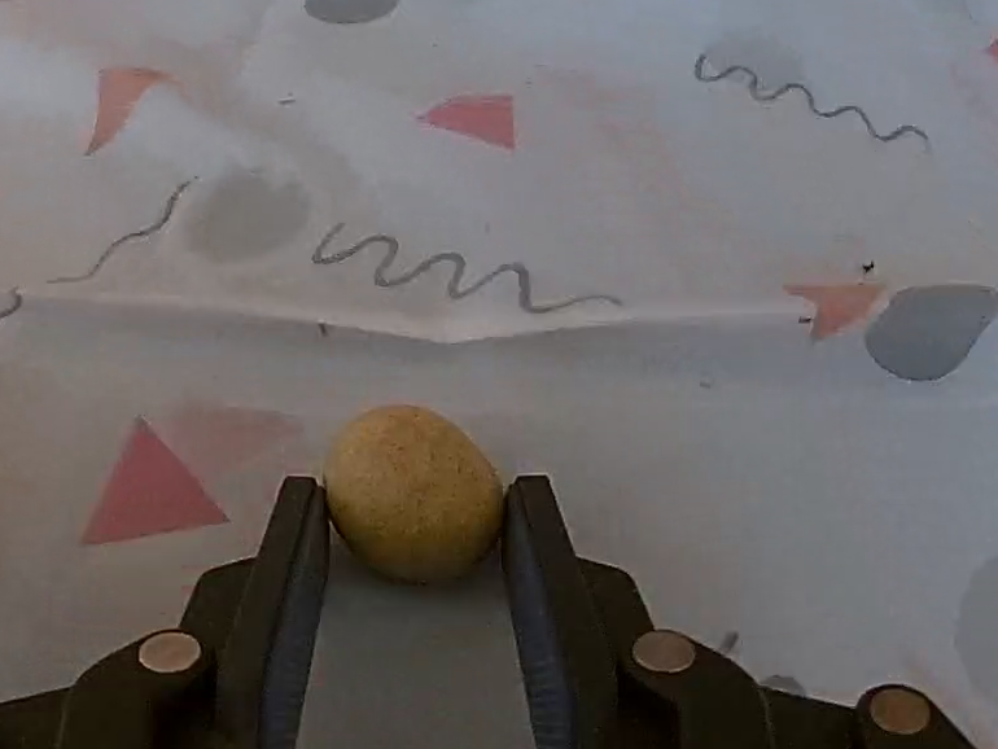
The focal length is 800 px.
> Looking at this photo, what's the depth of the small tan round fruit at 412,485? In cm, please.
11.2 centimetres
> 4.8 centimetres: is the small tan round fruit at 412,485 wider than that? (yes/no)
no
